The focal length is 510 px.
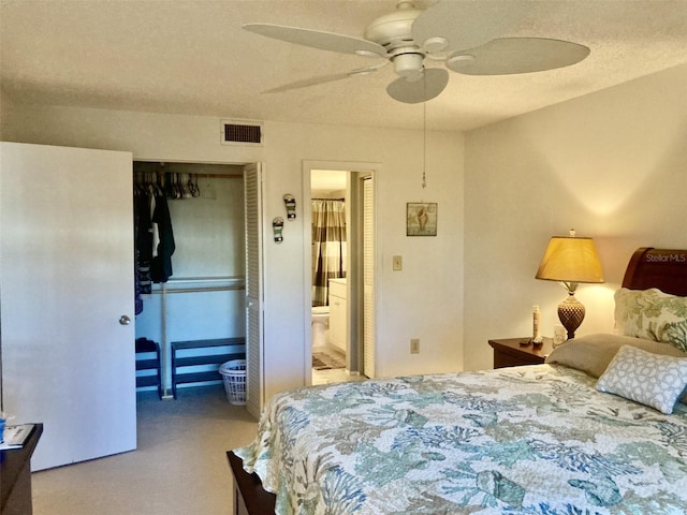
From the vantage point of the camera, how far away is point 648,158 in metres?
2.91

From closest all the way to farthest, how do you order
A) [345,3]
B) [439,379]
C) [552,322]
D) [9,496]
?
[9,496], [345,3], [439,379], [552,322]

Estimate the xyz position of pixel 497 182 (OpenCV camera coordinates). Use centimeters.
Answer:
(127, -62, 423)

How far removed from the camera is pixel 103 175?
10.7 ft

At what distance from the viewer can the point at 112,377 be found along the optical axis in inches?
131

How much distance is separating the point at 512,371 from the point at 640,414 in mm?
691

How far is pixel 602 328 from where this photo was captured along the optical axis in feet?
10.6

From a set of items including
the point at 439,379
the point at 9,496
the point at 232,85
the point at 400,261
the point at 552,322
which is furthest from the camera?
the point at 400,261

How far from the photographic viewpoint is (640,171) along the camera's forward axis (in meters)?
2.96

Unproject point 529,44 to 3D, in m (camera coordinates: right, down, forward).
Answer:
(0.62, -0.71, 1.71)

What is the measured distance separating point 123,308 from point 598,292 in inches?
120

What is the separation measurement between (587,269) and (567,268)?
0.36 ft

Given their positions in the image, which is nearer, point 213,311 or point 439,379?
point 439,379

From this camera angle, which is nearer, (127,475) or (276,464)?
(276,464)

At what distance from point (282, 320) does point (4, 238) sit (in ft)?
6.43

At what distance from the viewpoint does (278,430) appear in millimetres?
2033

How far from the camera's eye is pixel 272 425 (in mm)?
2164

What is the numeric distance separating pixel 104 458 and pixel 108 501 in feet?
1.97

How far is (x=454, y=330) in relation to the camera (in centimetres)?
471

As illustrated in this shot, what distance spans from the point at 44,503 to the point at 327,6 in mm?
2847

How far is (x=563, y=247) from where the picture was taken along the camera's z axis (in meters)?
3.14

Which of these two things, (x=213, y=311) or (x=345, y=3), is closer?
(x=345, y=3)

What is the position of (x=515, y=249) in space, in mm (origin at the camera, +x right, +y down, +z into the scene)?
(1350, -63, 4020)
